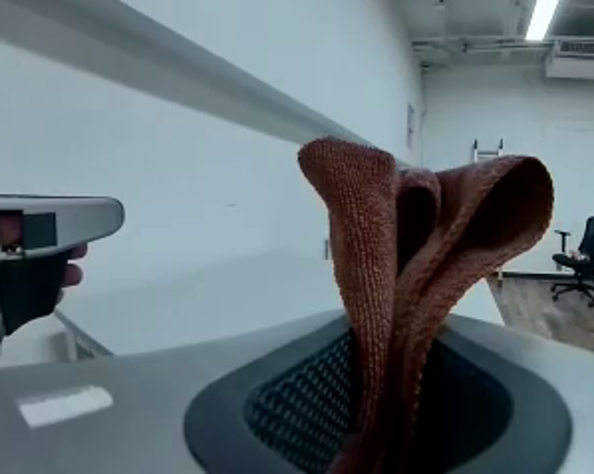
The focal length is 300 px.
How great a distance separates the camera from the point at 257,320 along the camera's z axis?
0.76 meters

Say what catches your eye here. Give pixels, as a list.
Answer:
- rust-red cloth (406, 242)

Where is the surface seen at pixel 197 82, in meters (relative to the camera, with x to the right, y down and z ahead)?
(-0.385, -0.531, 1.018)

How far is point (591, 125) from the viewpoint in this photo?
2.38 m

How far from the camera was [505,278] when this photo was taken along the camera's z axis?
10.477 feet

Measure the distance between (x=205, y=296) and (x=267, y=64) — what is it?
0.86 meters

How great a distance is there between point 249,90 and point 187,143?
0.39m

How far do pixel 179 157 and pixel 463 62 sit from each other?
392.6 centimetres

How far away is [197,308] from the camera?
32.02 inches

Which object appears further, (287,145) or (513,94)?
(513,94)

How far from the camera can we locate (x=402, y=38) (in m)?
2.60

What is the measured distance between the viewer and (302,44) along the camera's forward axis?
1.25 meters

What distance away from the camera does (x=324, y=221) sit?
1.97m

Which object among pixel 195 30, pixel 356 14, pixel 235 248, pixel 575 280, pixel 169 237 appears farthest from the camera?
pixel 575 280

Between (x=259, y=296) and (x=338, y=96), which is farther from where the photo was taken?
(x=338, y=96)

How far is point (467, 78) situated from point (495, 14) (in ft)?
3.38

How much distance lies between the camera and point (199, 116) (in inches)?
41.66

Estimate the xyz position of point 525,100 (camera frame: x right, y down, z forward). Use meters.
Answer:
(2.866, -1.686, 2.798)
